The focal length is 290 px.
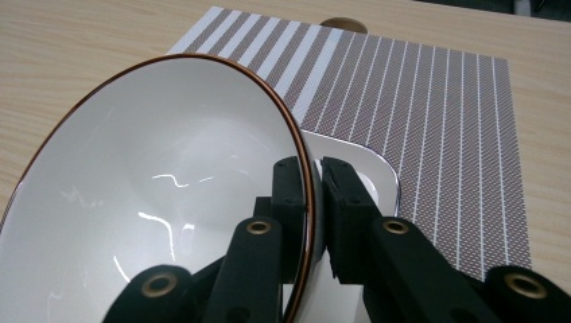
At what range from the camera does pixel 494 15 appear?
0.307 m

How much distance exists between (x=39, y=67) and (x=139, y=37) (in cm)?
9.3

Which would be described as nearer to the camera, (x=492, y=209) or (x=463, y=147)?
(x=492, y=209)

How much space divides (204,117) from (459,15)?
1.060ft

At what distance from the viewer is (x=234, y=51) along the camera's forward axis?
27.8cm

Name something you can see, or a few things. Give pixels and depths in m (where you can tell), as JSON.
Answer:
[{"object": "white bowl", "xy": [162, 202]}, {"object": "striped placemat", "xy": [438, 121], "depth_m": 0.220}, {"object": "white square plate", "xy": [377, 176], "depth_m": 0.181}]

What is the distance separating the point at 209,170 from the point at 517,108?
242 millimetres

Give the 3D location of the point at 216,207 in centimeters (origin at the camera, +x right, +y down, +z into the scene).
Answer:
(-3.1, 2.1, 13.4)

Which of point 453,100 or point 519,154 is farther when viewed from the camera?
point 453,100

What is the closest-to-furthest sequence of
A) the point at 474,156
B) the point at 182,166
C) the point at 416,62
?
the point at 182,166
the point at 474,156
the point at 416,62

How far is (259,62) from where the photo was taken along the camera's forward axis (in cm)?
26.7

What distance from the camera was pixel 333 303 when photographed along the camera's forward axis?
14.8 centimetres

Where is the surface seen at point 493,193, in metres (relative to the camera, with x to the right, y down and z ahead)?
(0.132, 0.020, 0.184)

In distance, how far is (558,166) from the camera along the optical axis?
196 mm

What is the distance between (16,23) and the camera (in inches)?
12.38

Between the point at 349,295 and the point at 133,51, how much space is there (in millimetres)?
283

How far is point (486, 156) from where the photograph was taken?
7.91 inches

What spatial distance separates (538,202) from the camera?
0.180m
